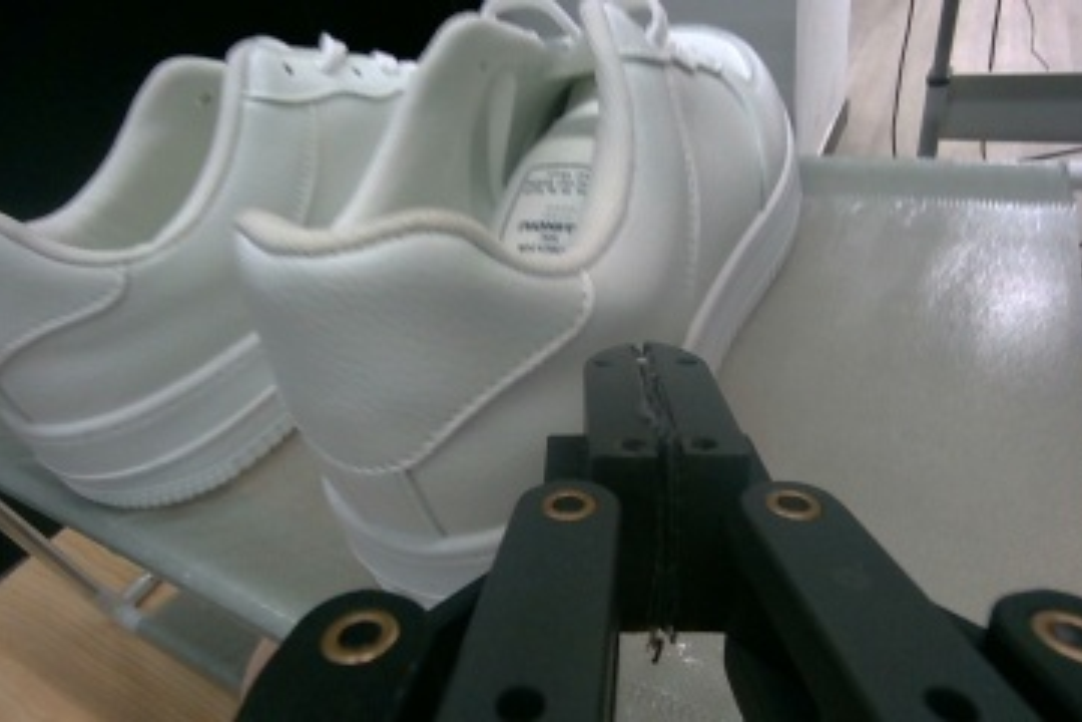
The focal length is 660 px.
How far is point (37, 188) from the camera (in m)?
0.815
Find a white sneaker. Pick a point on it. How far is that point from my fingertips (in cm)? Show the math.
Where the fingertips would meet: pixel (636, 397), depth ≈ 11.2 cm
White sneaker: pixel (106, 341), depth ≈ 17.5 cm
Ahead = object depth - fingertip depth = 17.5 - 11.2 = 6.3 cm
Right of the fingertips ≈ -13.7 cm
Down from the fingertips ≈ -1.1 cm
Straight-line distance = √(ahead² + right² + down²) = √(6.3² + (-13.7)² + (-1.1)²) = 15.1 cm
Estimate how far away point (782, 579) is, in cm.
6.1
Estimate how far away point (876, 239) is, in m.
0.244
